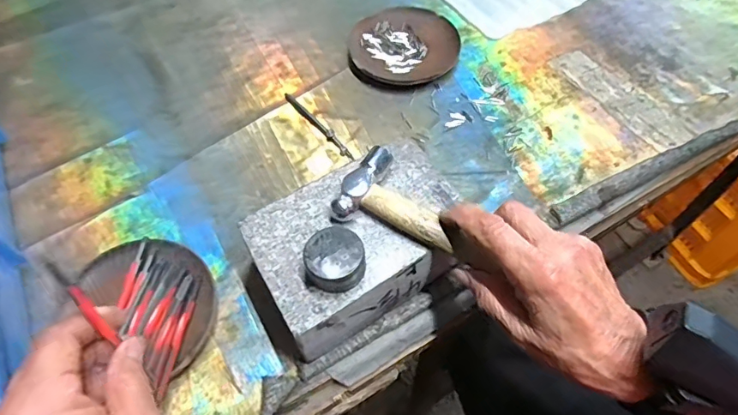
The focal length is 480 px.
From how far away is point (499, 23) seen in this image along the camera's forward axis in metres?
0.53

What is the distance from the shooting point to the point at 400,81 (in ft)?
1.60

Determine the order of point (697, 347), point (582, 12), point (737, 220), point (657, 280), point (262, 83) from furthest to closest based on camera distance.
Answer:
point (657, 280) → point (737, 220) → point (582, 12) → point (262, 83) → point (697, 347)

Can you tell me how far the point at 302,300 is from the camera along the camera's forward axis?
30.4 centimetres

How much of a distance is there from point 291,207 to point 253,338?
0.10m

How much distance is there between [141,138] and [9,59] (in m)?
0.19

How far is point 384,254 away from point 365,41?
0.939 ft

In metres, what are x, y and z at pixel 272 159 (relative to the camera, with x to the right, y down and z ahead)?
(-0.089, -0.044, 0.442)

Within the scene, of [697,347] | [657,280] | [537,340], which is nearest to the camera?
[697,347]

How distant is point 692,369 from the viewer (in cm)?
21.6

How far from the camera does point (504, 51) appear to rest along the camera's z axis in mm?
506

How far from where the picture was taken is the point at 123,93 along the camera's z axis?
500 millimetres

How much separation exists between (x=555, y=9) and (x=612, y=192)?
262 millimetres

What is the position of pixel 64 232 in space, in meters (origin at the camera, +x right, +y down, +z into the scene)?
(-0.256, 0.021, 0.411)

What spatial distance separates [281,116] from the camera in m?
0.47

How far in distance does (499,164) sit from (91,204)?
0.36 meters

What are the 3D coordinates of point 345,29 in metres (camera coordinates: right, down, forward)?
(-0.026, -0.197, 0.530)

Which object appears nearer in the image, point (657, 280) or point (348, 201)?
point (348, 201)

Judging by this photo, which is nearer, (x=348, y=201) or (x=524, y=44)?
(x=348, y=201)

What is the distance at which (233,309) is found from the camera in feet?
1.20

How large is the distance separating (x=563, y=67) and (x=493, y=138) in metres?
0.13

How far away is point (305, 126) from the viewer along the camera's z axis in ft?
1.50

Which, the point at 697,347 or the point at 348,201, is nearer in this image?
the point at 697,347
